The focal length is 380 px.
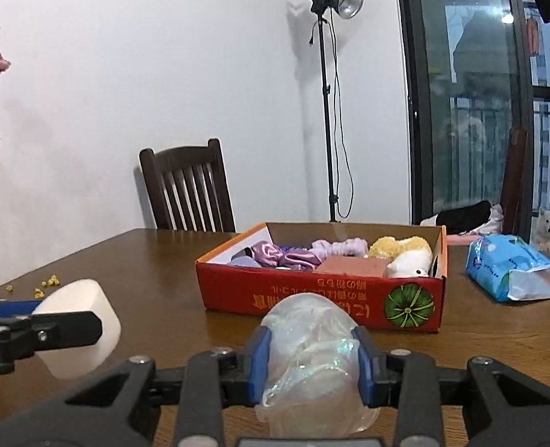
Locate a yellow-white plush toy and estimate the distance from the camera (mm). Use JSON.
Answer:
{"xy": [404, 258], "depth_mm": 511}

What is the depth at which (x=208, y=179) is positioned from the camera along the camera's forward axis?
4.458 ft

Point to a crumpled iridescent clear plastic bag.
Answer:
[312,356]

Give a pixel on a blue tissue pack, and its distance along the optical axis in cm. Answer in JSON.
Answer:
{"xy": [511, 269], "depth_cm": 43.4}

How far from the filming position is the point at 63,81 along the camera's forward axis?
83.8cm

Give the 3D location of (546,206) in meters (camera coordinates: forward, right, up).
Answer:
(2.936, 2.590, 0.208)

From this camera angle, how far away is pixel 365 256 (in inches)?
22.96

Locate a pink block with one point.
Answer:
[352,269]

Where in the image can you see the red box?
[298, 284]

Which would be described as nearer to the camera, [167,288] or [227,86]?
[167,288]

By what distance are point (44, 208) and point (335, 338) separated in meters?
0.940

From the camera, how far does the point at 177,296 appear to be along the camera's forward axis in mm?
581

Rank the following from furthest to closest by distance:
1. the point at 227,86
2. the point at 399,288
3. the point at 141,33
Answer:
the point at 227,86 > the point at 141,33 > the point at 399,288

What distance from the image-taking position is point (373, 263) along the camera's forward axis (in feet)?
1.769

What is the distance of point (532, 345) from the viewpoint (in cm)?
32.8

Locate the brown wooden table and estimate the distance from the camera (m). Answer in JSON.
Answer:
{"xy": [116, 286], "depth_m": 0.647}

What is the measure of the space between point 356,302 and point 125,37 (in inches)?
41.32

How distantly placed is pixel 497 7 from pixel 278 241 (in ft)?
6.139

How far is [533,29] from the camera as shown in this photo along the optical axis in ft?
7.120

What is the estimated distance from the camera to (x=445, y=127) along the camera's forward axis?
1.865 meters

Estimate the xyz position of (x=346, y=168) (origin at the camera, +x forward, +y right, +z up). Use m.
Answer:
(2.007, 0.384, 0.299)

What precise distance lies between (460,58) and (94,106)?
1775 mm
